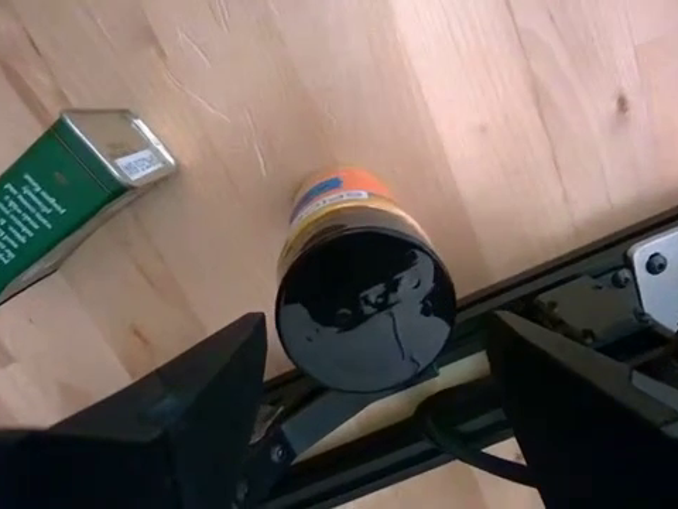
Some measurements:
Of two statements, 'the black frame rail at pixel (x=569, y=276) is left of the centre' and 'the black frame rail at pixel (x=569, y=276) is right of the centre', which is true, the first or the second?

the second

First claim: the black lid at pixel (x=362, y=289) is closer to the camera than the black frame rail at pixel (x=569, y=276). Second claim: the black frame rail at pixel (x=569, y=276) is closer to the camera than the black lid at pixel (x=362, y=289). Which should be rejected, the second claim or the first claim?

the second claim

Which half of the photo could be discarded by mistake without losing the part of the green tin at pixel (x=26, y=212), left or right?

right

